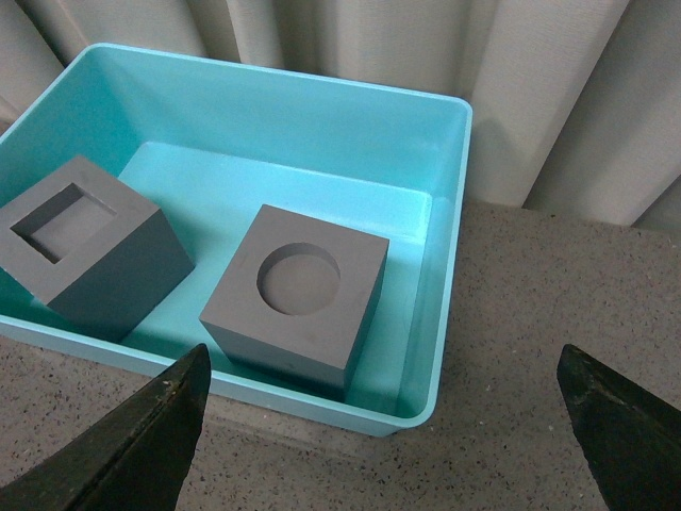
- What distance lies between the box at pixel (x=96, y=250) and the tips of the gripper?
- 23.6cm.
